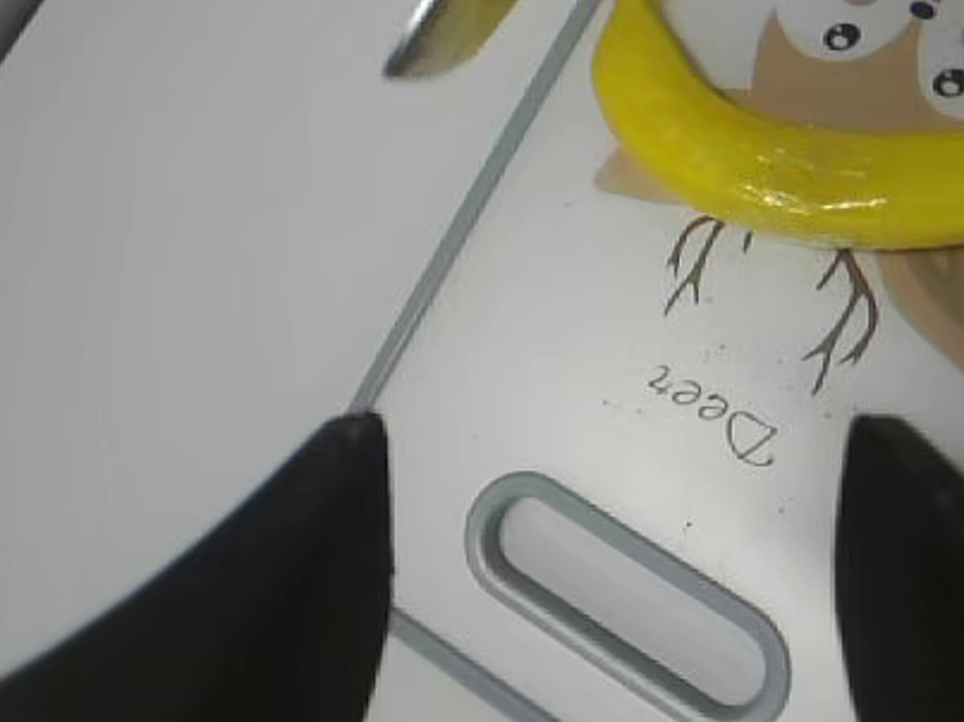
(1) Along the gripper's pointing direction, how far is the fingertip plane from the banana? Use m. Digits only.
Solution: 0.228
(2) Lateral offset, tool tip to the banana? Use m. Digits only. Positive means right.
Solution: 0.061
